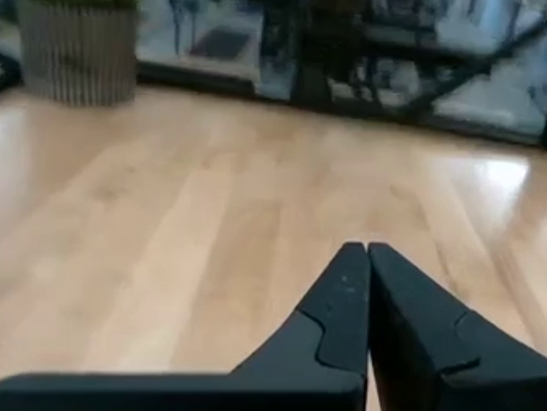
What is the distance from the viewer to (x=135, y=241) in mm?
404

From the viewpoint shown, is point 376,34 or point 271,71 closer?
point 376,34

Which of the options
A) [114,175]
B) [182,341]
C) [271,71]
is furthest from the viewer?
[271,71]

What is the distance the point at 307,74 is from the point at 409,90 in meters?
0.155

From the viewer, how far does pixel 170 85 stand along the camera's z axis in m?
0.753

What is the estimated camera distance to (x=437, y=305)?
2.92 inches

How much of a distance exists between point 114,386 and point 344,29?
71.8 centimetres

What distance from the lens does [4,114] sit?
58.5cm

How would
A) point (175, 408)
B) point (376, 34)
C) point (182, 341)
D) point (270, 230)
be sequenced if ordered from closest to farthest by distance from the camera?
1. point (175, 408)
2. point (182, 341)
3. point (270, 230)
4. point (376, 34)

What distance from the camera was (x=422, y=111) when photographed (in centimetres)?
72.7

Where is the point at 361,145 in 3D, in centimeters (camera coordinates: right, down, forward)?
(11.3, -7.7, 65.1)

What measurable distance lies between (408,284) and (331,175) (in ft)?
1.572

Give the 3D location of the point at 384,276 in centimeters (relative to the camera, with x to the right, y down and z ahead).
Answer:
(1.9, 1.2, 8.6)

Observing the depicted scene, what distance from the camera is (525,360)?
0.059 meters

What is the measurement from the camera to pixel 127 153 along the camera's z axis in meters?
0.541

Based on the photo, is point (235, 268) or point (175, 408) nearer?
point (175, 408)

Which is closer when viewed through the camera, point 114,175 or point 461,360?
point 461,360

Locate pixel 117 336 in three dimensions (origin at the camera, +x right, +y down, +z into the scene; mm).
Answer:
(-90, 76, 317)

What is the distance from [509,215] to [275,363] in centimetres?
52.6

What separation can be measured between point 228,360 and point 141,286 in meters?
0.087

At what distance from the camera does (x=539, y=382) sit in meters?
0.039

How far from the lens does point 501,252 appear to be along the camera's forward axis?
0.456 metres

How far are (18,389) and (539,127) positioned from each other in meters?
0.839
